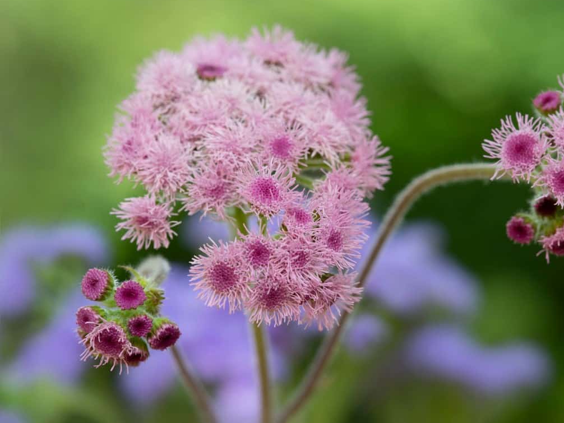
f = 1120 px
[request] Say how far the floss flower located at (254, 168) is from the fluffy pink floret located at (221, 275). Measure in cm. A rough figure will do. Just the number.
[reply] 2
[request] To pick up the floss flower located at (254, 168), how wide is it across? Measure in cm. A rough figure will do. Just the number.
[reply] 4
[request] Give the depth of the fluffy pink floret located at (221, 275) relative to the camera. Measure in cm. A rough figure will do. Just the number.
[reply] 16
